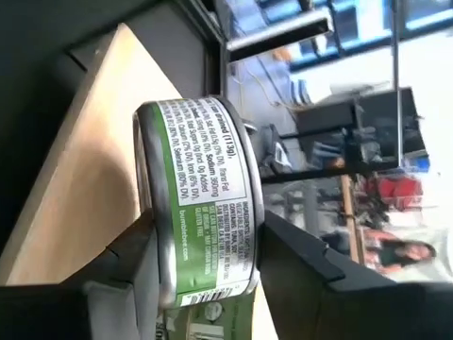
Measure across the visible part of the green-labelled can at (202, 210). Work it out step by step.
Actual span ~ 6.8 cm
Endpoints: (187, 99), (214, 299)
Span in pixels = sqrt((214 - 187)**2 + (299 - 99)**2) = 202 px
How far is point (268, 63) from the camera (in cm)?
379.7
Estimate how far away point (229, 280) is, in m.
0.095
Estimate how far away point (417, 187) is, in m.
3.253
